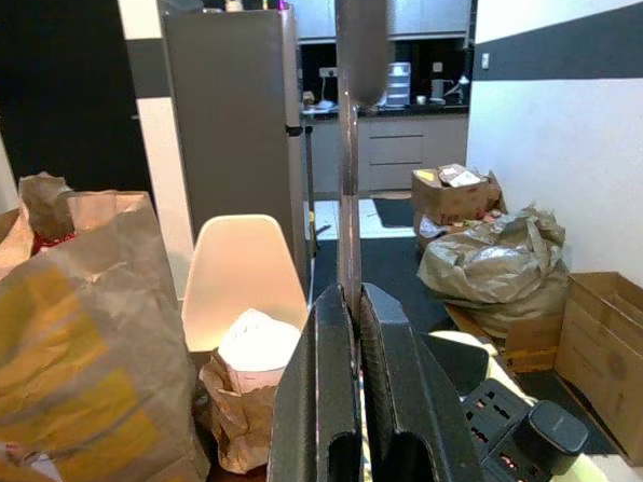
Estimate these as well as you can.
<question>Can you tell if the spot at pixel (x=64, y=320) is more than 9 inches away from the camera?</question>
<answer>yes</answer>
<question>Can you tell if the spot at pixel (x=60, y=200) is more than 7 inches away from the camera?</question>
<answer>yes</answer>
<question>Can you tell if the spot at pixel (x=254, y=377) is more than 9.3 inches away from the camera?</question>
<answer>yes</answer>
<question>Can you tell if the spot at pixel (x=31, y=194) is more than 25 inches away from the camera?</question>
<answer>no</answer>
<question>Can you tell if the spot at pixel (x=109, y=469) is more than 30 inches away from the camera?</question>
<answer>no</answer>
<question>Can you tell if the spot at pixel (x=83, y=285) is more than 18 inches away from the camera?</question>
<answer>no</answer>
